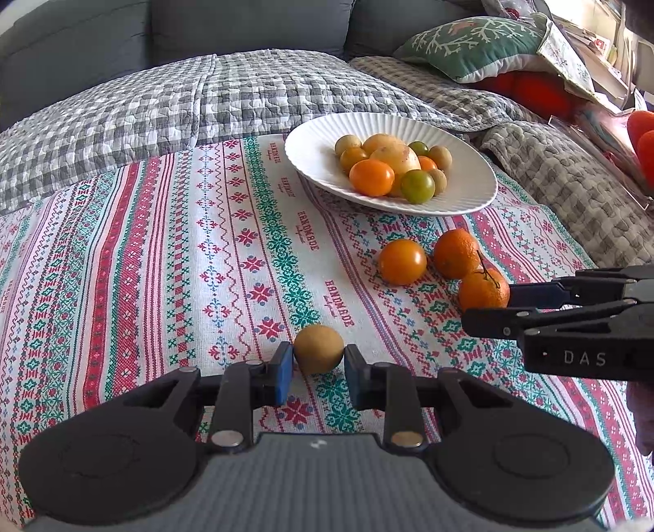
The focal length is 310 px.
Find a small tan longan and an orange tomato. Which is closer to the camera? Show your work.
Small tan longan: at (319, 348), depth ≈ 14.6 cm
Orange tomato: at (402, 262), depth ≈ 20.3 cm
Comparison: 14.6 < 20.3
Closer: small tan longan
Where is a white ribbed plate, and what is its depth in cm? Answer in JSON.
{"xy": [310, 151], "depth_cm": 28.5}
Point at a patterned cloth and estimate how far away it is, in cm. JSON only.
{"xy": [163, 266], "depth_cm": 21.0}
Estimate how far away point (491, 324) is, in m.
0.149
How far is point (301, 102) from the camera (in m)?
0.350
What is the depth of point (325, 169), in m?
0.275
